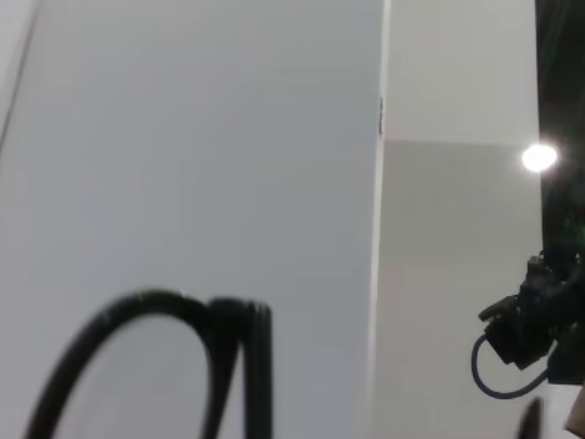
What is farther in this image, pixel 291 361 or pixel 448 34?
pixel 448 34

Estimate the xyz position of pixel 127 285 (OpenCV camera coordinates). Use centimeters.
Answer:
(-15.0, 6.0, 83.1)

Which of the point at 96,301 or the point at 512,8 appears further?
the point at 512,8

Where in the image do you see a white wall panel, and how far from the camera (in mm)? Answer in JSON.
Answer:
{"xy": [180, 159], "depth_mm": 884}

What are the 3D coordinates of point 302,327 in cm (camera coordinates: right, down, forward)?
(0.9, 9.7, 79.8)

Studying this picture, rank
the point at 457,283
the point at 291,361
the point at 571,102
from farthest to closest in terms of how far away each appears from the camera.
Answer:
the point at 571,102
the point at 457,283
the point at 291,361

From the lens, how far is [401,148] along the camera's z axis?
2.14 m

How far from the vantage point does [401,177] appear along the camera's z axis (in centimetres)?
211.1

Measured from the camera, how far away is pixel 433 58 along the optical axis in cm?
224.6

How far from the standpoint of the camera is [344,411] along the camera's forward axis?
762mm

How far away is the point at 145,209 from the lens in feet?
2.83

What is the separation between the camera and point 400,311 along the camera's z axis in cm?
197.2

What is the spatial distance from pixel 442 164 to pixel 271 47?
4.081 feet

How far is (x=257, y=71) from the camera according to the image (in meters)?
0.92

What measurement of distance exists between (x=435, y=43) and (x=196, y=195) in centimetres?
153.2

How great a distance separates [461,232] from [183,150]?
1.26 metres

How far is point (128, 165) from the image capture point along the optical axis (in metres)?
0.89

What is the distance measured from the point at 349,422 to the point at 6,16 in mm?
524
